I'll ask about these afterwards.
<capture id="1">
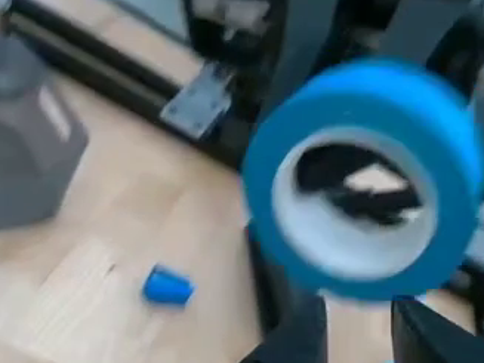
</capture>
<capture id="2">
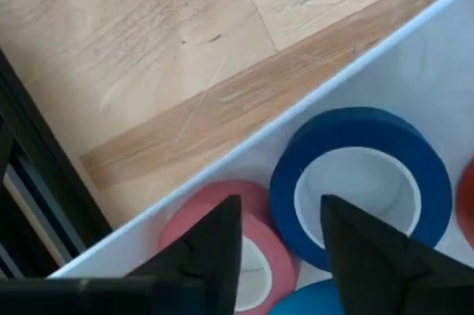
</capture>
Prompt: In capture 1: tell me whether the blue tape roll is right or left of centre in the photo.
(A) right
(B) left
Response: (A)

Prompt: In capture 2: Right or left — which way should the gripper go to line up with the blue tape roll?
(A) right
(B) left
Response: (A)

